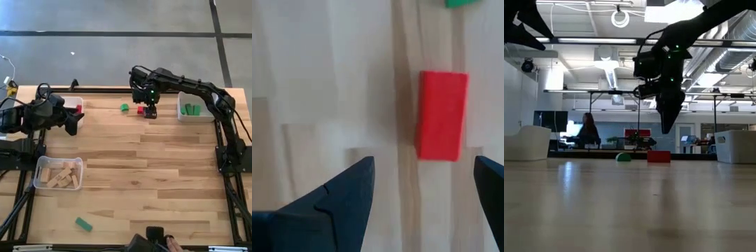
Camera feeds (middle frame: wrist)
- How much further along its pointing direction must the tool tip go to reach the level of the bar at (441,115)?
- Around 4.8 centimeters
- From the wrist camera, does the bar at (441,115) show up left or right of the gripper?
- Right
